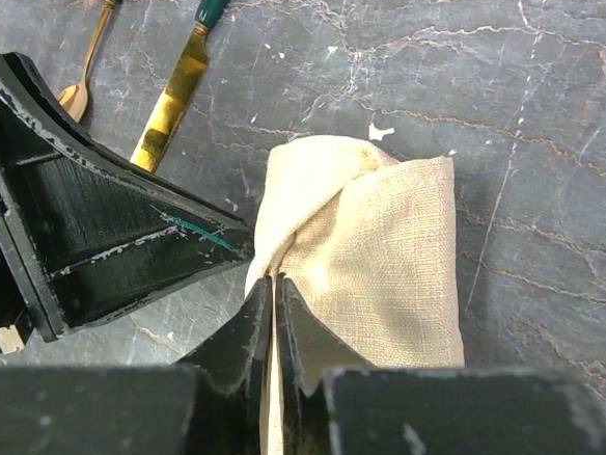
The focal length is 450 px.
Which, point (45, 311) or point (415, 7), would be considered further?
point (415, 7)

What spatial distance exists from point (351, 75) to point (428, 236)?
0.270 feet

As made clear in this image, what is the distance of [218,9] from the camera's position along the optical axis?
0.230 metres

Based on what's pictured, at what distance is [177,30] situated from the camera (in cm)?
24.9

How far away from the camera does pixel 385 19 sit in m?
0.191

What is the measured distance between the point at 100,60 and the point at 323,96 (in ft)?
0.546

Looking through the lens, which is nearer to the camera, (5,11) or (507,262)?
(507,262)

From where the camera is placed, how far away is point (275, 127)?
0.211m

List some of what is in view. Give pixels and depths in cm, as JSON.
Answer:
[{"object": "spoon", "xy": [82, 84], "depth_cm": 28.1}]

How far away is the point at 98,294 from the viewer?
164 millimetres

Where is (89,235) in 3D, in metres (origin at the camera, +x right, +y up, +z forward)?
(-0.078, -0.003, 0.159)

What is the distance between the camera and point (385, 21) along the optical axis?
0.191 m

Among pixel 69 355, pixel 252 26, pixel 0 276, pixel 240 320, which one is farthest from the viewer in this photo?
pixel 69 355

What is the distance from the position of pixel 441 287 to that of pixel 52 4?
0.330 m

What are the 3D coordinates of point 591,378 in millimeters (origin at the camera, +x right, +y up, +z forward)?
(91, -47, 144)

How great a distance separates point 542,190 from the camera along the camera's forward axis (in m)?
0.157

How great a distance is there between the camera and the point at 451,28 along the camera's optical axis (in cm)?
17.8

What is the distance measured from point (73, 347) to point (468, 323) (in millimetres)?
224
